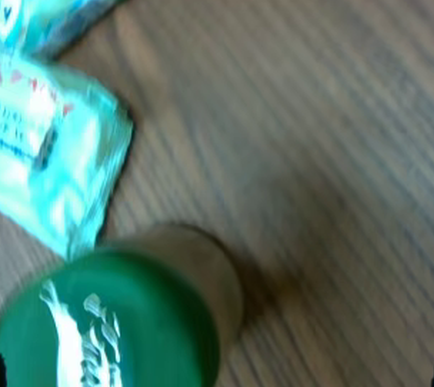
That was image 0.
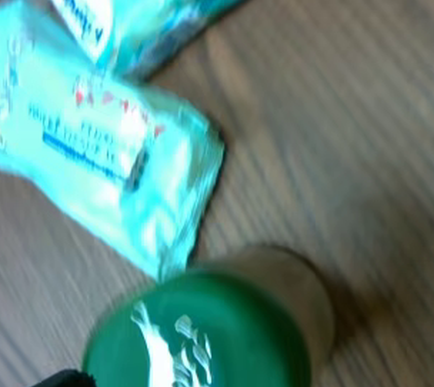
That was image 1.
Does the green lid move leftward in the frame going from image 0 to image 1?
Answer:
no
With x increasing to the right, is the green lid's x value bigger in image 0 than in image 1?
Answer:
no
